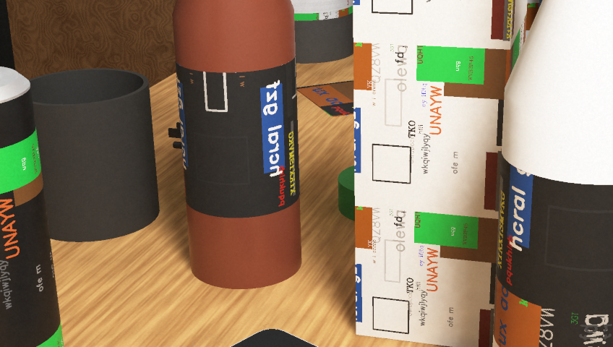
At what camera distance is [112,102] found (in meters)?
0.56

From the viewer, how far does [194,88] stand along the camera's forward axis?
492 mm

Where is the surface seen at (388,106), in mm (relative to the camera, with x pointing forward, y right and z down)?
(432, 35, -28)

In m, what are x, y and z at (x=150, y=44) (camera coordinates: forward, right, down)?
(1.856, -0.284, -0.235)

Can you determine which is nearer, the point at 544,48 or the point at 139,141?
the point at 544,48

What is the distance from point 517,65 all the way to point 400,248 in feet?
0.41

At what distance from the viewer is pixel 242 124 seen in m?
0.49

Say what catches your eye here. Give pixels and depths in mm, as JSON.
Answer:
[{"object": "card", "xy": [332, 97], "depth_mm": 834}]

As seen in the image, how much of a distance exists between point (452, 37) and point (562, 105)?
3.47 inches

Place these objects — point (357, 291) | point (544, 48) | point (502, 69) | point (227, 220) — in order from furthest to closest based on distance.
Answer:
point (227, 220), point (357, 291), point (502, 69), point (544, 48)

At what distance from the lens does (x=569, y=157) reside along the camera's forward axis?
0.34 meters

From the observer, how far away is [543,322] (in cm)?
36.4

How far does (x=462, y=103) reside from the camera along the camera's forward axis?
422 mm

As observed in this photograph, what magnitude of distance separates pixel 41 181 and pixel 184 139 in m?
0.10

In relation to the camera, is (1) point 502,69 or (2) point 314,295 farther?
(2) point 314,295

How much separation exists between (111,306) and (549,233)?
9.66 inches

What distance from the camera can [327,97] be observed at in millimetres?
834

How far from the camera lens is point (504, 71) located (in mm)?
412
